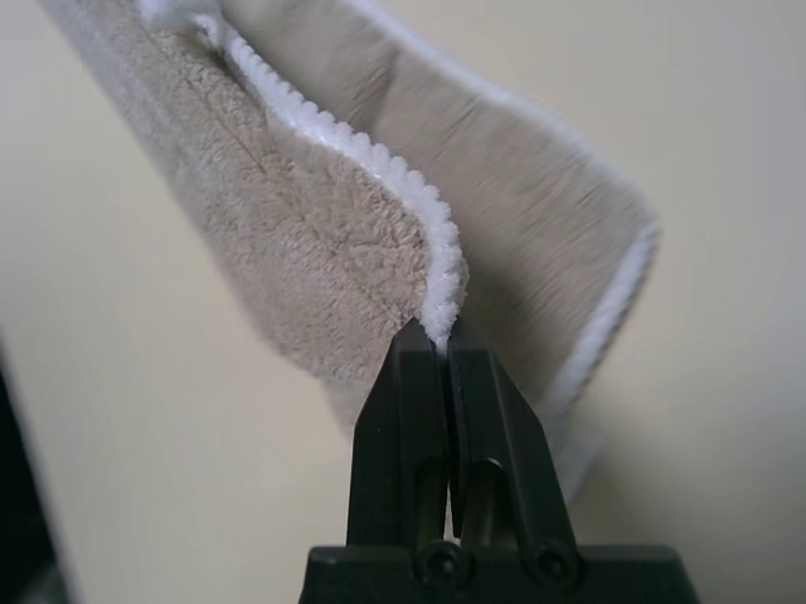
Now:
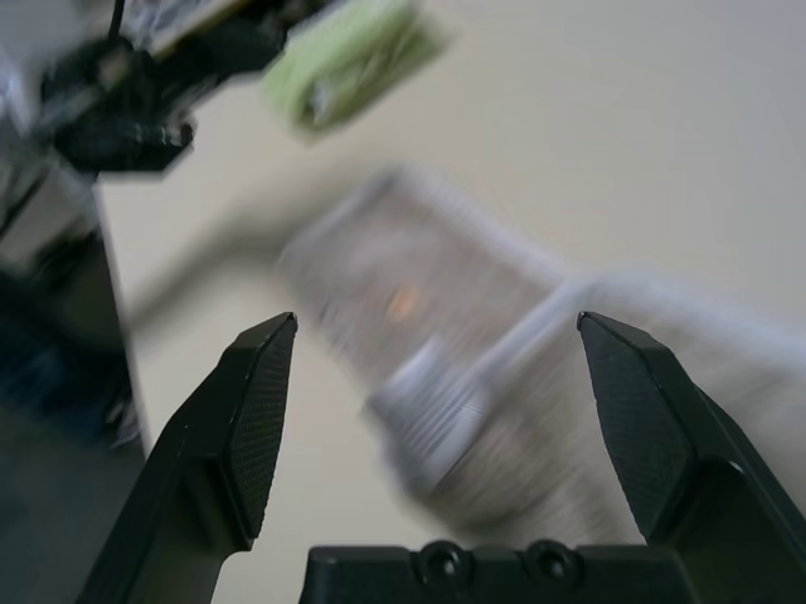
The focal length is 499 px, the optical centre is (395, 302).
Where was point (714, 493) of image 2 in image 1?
on the gripper
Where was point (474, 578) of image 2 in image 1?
on the gripper
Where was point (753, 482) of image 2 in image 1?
on the gripper
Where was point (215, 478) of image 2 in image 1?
on the gripper
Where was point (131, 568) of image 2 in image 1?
on the gripper
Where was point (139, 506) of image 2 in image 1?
on the gripper
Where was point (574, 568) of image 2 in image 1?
on the gripper
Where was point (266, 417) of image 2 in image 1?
on the gripper
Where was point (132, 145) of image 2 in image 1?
out of view
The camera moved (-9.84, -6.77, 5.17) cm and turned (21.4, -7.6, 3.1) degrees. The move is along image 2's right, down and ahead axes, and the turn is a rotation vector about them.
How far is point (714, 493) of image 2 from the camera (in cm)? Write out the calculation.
Match in image 1: it moves with the camera, so can't triangulate
Depth by eye ≈ 8.0 cm
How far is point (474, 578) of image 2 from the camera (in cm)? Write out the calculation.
Match in image 1: it moves with the camera, so can't triangulate
Depth by eye ≈ 6.3 cm
